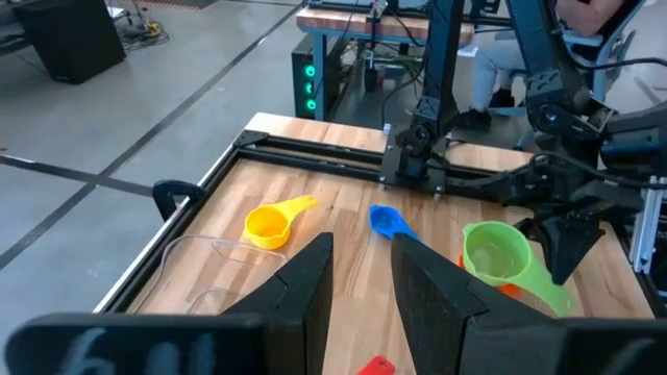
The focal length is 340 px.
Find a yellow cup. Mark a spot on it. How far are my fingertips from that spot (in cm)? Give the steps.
Where the fingertips would meet: pixel (366, 249), depth ~ 11.0 cm
Yellow cup: pixel (269, 219), depth ~ 56.2 cm
Forward = object depth - fingertip depth = 56.2 - 11.0 = 45.2 cm
Right of the fingertips ~ -12.0 cm
Down from the fingertips ~ 2.9 cm
Distance = sqrt(forward**2 + right**2 + down**2) = sqrt(45.2**2 + (-12.0)**2 + 2.9**2) = 46.9 cm
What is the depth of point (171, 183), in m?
0.601
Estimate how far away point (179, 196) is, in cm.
62.1
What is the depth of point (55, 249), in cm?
160.7
